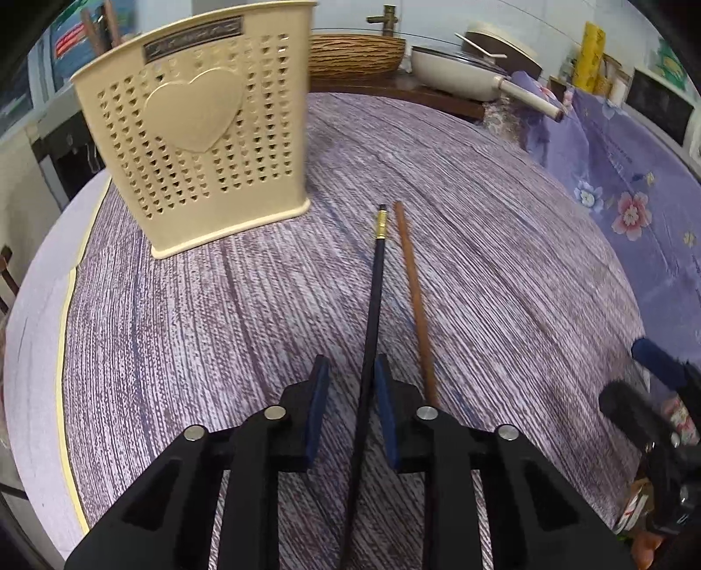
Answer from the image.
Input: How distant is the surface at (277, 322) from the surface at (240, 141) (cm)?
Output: Approximately 10.9 centimeters.
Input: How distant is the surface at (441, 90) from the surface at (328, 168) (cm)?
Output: Approximately 57.2 centimeters.
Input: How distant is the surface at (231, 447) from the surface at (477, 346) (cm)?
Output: Approximately 13.2 centimeters.
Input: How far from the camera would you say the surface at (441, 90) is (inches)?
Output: Roughly 20.8 inches from the viewpoint.
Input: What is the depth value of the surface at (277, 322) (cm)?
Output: Approximately 14.1 centimeters.
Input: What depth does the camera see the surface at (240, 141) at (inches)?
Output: About 5.1 inches from the camera.
